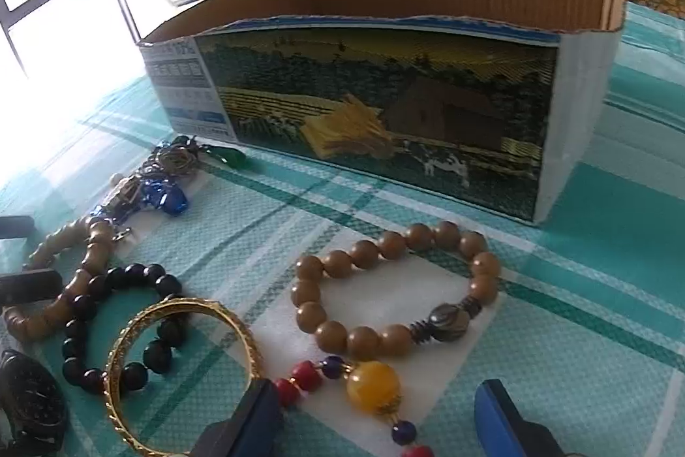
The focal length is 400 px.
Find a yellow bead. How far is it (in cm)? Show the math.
Location: (376, 388)
Opposite edges: (346, 387), (400, 387)
Apparent span = 400 − 346 = 54 px
Actual span ≈ 1.7 cm
Distance = focal length × actual span ÷ apparent span = 400 × 1.7 ÷ 54 = 12.6 cm
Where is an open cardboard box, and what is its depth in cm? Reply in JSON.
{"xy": [382, 107], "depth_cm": 15.8}
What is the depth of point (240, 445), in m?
0.081
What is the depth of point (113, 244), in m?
0.197
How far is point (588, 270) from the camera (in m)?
0.147
